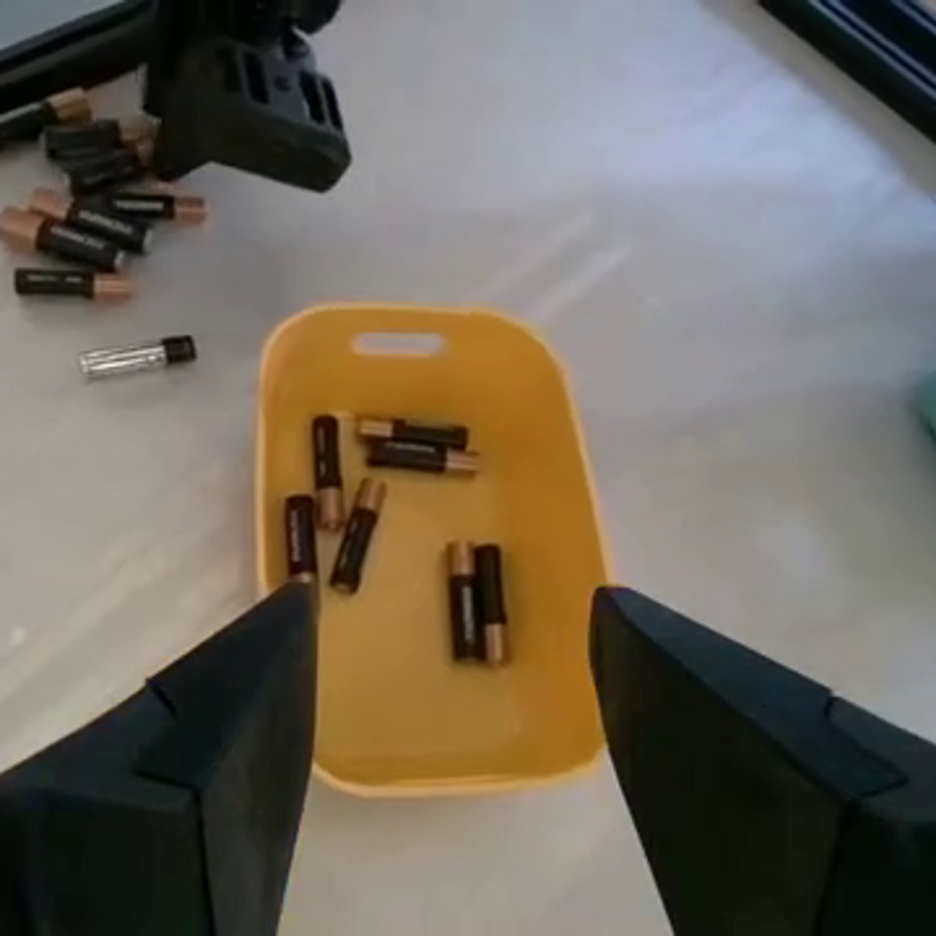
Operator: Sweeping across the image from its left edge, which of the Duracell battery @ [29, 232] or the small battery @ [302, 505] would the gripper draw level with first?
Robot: The Duracell battery
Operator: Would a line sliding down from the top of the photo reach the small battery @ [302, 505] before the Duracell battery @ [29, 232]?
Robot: No
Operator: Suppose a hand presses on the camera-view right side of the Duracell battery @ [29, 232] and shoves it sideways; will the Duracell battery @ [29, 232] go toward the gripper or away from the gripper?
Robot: Away from the gripper
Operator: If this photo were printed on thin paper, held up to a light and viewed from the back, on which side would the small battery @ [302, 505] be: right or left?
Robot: Right
